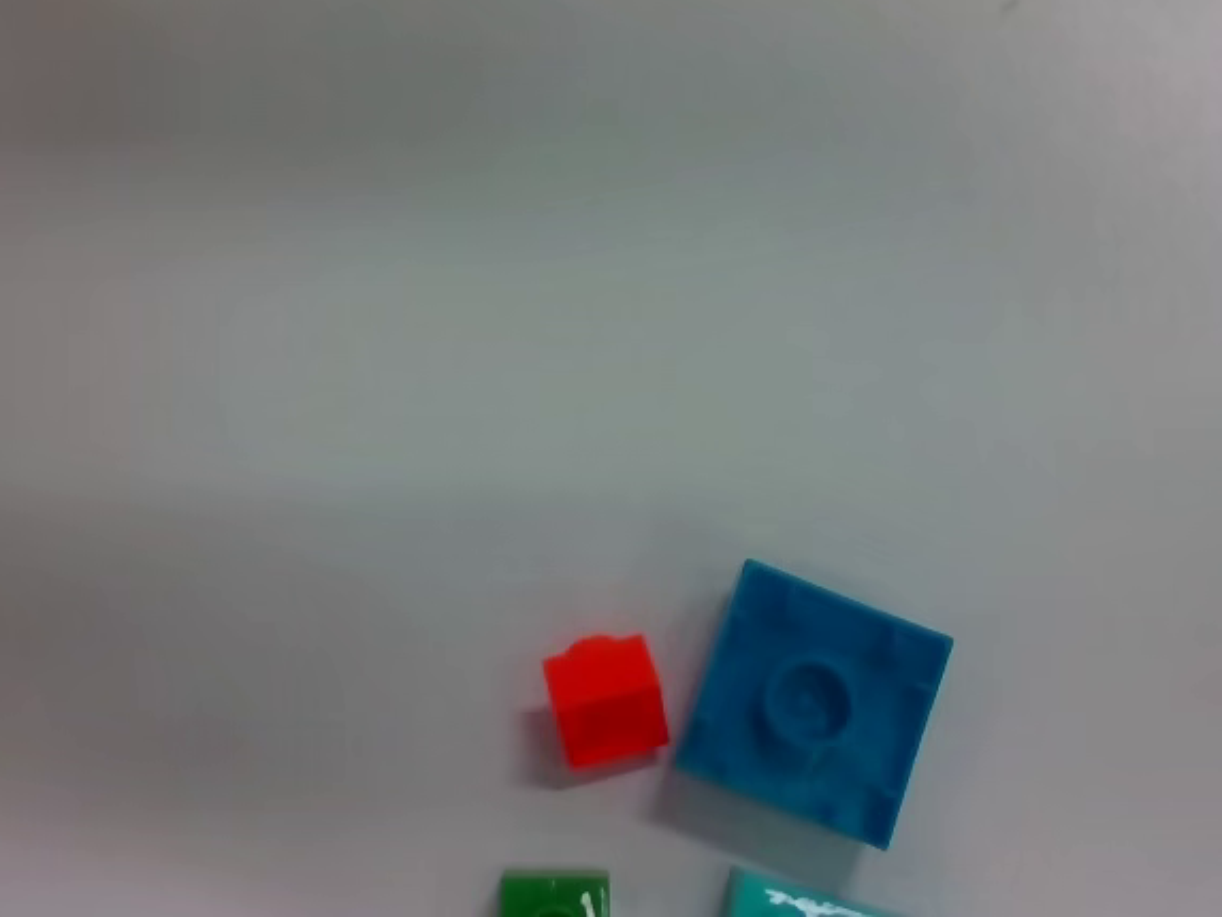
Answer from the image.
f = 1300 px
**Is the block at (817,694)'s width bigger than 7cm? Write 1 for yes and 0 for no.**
0

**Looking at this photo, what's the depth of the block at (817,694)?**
18.8cm.

